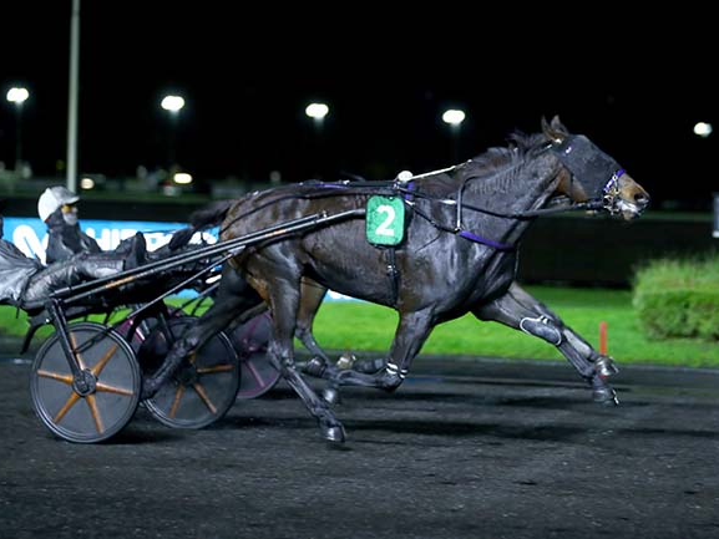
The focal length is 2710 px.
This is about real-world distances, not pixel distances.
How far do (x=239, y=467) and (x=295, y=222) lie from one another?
87.6 inches

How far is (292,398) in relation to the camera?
19.8 meters

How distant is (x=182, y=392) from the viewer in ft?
56.6

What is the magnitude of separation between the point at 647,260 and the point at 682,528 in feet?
93.7

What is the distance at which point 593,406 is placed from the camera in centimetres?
1958

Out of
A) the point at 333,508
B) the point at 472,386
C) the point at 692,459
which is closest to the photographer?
the point at 333,508

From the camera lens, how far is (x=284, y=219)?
55.7 ft

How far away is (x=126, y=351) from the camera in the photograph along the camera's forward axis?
16.0m

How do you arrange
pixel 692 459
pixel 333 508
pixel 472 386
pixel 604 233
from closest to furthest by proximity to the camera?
1. pixel 333 508
2. pixel 692 459
3. pixel 472 386
4. pixel 604 233

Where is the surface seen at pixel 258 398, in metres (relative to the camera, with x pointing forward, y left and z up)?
(19.67, 0.73, -0.94)

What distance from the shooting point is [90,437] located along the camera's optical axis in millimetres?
15945

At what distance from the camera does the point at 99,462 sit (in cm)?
1490

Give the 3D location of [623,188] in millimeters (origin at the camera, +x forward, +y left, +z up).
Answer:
(15793, -1538, 472)

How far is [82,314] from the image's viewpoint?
17201 millimetres

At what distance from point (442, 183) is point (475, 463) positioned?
94.0 inches

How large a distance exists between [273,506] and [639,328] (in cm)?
1546

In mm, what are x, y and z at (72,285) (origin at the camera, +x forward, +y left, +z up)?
(16767, 1772, -100)

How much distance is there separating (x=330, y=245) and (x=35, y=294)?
6.09ft

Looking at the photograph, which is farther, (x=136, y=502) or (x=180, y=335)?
(x=180, y=335)

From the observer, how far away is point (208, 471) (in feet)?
47.4

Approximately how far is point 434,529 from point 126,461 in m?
3.42

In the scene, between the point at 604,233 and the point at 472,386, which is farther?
the point at 604,233

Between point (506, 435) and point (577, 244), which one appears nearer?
point (506, 435)
